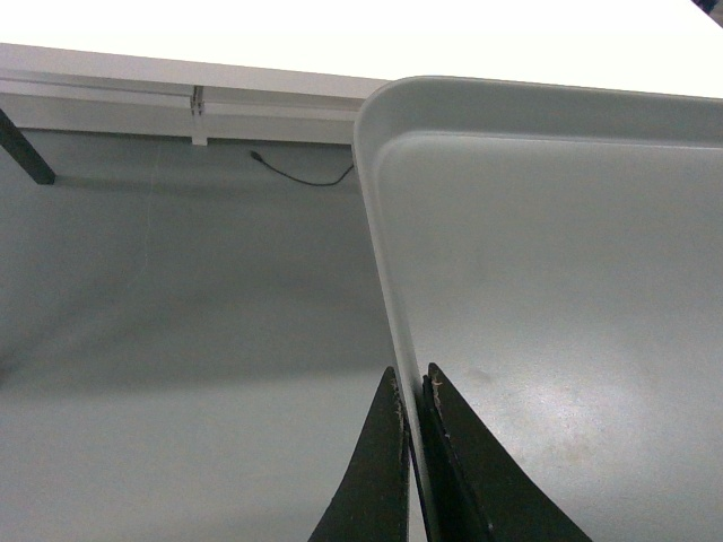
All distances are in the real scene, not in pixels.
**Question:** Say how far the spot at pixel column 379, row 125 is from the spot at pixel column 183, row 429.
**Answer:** I get 0.894 m.

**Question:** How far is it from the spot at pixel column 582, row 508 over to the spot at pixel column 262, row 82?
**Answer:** Estimated: 0.352 m.

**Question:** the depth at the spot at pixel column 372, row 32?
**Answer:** It's about 0.413 m away.

